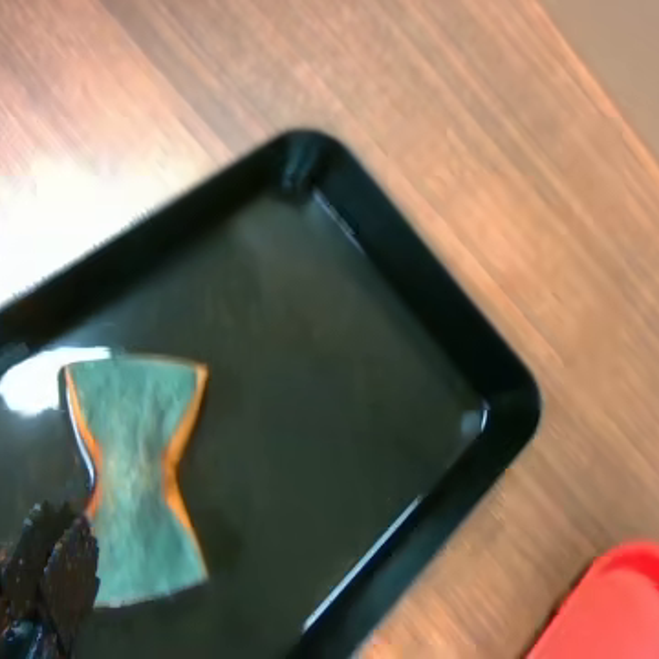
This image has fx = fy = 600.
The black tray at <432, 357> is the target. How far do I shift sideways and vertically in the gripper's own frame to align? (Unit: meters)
It's 0.024 meters to the right and 0.081 meters down in the gripper's frame.

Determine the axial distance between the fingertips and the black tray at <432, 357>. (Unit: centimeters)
Roughly 21.0 centimeters.

